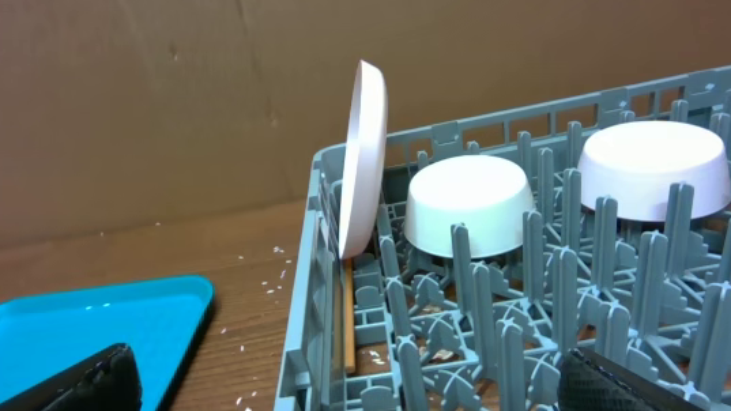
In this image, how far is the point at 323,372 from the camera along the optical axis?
0.254 meters

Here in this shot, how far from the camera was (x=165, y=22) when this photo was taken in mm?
541

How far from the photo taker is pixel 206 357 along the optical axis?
1.240ft

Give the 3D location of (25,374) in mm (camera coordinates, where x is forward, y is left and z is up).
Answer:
(395, 318, -159)

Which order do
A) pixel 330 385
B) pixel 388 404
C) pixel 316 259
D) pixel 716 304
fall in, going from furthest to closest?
1. pixel 316 259
2. pixel 388 404
3. pixel 330 385
4. pixel 716 304

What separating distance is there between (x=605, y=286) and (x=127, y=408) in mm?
344

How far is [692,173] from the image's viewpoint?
1.108 feet

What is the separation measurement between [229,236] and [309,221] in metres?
0.271

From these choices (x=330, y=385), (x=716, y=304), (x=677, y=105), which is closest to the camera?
(x=716, y=304)

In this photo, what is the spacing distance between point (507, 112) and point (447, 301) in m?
0.243

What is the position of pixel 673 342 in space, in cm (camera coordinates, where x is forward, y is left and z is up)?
(28.7, -19.6, -8.7)

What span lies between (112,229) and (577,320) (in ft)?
2.179

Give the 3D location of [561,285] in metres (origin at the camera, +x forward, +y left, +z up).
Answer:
(0.277, -0.121, -0.049)

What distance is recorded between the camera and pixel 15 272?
0.609 m

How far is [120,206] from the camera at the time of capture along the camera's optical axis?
2.167 ft

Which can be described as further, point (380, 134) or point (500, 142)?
point (500, 142)

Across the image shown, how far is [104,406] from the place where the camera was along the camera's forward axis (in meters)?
0.080

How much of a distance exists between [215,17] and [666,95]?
21.40 inches

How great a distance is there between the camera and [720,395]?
0.245m

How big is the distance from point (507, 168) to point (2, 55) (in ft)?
2.132

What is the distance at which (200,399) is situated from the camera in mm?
336

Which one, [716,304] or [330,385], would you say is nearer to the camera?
[716,304]

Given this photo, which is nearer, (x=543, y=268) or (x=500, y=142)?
(x=543, y=268)
